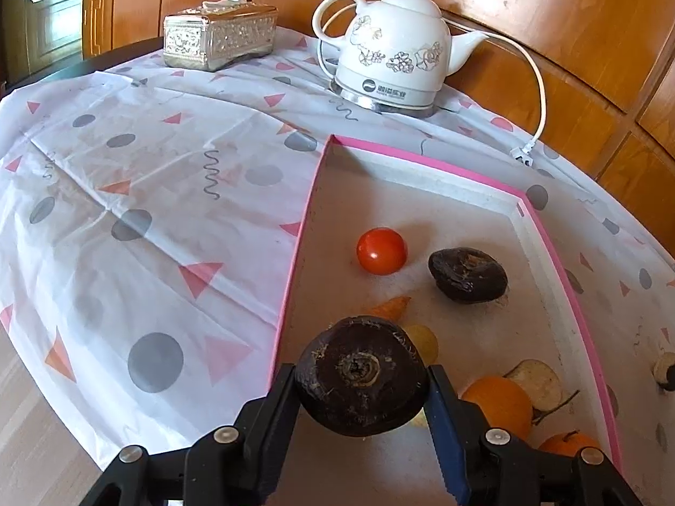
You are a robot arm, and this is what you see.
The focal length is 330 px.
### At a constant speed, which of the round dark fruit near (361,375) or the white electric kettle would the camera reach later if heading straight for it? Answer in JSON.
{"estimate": "the white electric kettle"}

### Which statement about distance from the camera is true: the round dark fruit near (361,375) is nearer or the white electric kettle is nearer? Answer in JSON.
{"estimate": "the round dark fruit is nearer"}

